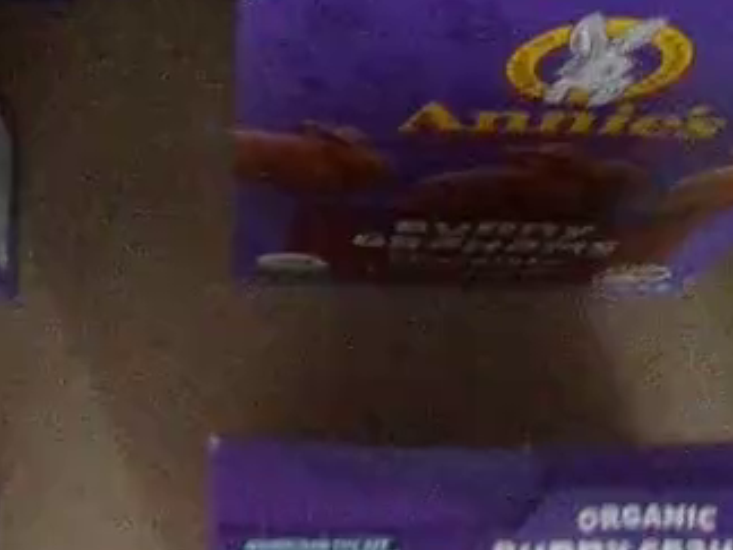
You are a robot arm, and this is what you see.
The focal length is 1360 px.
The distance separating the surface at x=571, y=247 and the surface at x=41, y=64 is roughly 7 inches.
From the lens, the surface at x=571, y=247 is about 15 inches away.
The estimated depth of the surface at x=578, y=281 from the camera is 17 inches.
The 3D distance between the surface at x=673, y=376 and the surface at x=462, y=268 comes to 3 inches.
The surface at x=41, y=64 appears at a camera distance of 17 inches.
